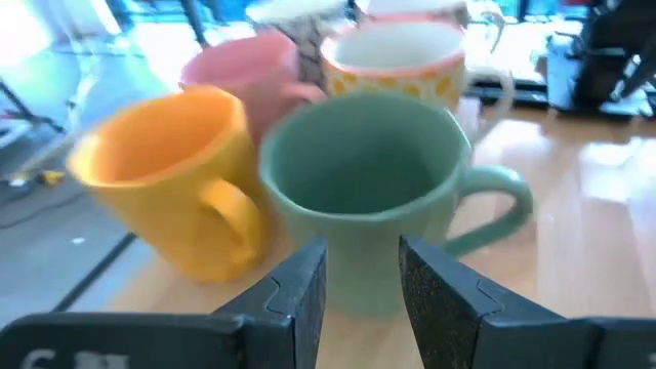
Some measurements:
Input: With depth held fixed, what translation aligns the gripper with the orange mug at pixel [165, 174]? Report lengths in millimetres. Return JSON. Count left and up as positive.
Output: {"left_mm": 82, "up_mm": 12}
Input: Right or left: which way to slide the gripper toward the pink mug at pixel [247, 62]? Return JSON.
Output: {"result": "left"}
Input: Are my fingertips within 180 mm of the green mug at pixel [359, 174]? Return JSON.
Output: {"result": true}
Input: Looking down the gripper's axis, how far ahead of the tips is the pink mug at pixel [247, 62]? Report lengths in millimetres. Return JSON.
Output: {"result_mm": 172}
